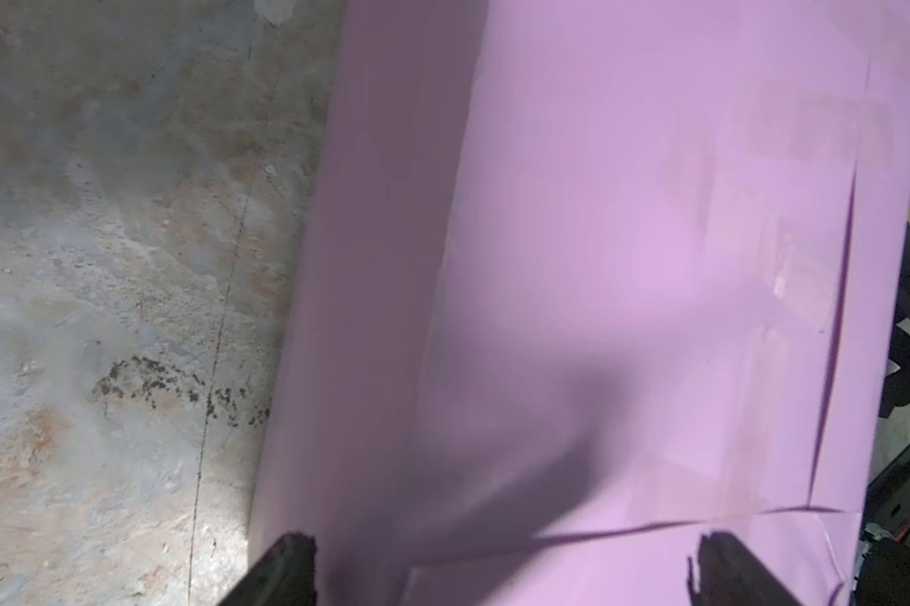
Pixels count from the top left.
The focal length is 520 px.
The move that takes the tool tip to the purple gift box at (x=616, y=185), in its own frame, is 0.022 meters right, 0.053 meters up and 0.037 meters forward.
